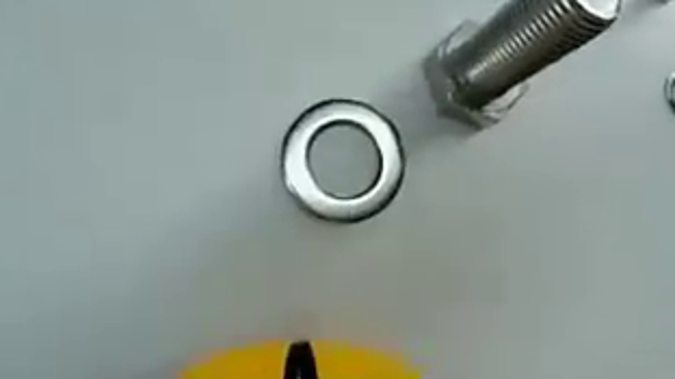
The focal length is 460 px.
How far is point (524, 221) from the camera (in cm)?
13.2
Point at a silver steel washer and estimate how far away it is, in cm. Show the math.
Location: (338, 111)
Edges: (282, 161), (403, 161)
Size in pixels = 403 - 282 = 121 px
Real size ≈ 3.6 cm
Depth = focal length · real size / size in pixels = 460 · 3.6 / 121 = 13.7 cm
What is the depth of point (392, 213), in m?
0.130
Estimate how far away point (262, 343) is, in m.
0.119
